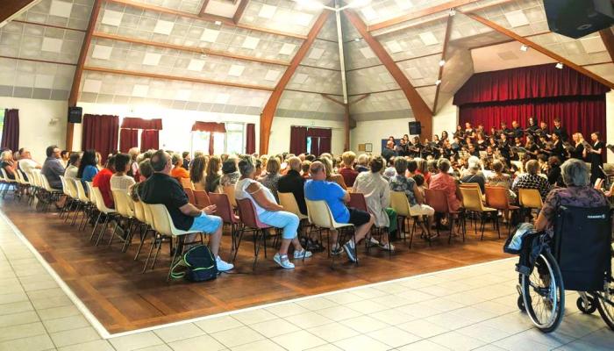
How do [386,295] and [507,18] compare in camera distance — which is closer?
[386,295]

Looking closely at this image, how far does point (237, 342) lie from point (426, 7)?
11.7 meters

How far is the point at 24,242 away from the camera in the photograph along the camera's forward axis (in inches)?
233

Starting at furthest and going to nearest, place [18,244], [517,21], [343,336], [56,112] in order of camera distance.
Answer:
[56,112]
[517,21]
[18,244]
[343,336]

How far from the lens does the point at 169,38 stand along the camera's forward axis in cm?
1345

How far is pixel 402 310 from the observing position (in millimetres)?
3598

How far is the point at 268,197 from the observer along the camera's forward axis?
501 cm

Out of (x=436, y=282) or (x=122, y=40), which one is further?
(x=122, y=40)

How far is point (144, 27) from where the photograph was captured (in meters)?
12.8

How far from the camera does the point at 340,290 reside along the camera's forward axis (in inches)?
161

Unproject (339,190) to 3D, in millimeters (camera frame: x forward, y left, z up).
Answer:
(5004, -337, -162)

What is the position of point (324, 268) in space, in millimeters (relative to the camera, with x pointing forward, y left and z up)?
(4949, -187, -963)

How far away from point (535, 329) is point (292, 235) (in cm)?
245

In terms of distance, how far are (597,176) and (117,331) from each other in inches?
437

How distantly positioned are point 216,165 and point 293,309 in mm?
3241

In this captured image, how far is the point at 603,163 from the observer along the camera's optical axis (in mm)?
12055

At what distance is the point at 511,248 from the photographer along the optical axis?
3330 mm

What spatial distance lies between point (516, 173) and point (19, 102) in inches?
536

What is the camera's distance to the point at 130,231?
19.3ft

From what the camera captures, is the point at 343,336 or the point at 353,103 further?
the point at 353,103

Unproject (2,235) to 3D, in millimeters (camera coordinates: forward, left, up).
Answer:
(6332, 4059, -800)

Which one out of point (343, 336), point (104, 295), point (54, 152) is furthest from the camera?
point (54, 152)

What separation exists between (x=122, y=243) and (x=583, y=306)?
203 inches
